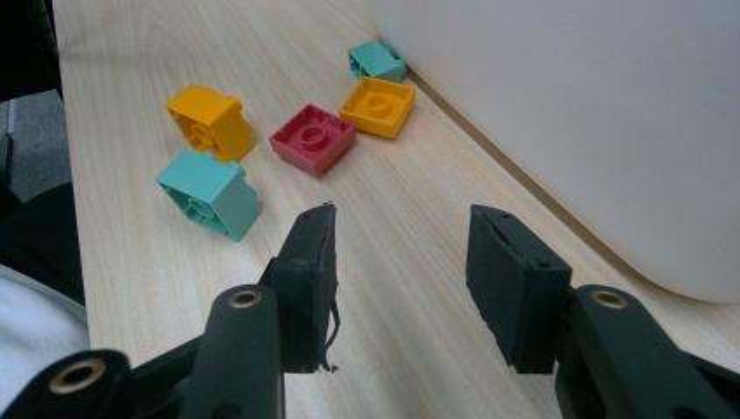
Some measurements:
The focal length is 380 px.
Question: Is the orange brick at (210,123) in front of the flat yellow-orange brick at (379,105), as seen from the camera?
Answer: Yes.

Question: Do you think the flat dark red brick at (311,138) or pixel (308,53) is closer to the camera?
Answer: The flat dark red brick at (311,138) is in front.

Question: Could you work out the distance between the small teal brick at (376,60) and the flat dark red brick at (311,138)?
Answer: I get 6 cm.

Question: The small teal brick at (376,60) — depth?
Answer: That's 22 cm.

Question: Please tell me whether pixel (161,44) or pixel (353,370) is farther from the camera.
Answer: Pixel (161,44) is deeper.

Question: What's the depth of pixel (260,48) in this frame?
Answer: Pixel (260,48) sits about 26 cm away.

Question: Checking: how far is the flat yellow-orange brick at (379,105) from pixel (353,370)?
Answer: Close to 14 cm.

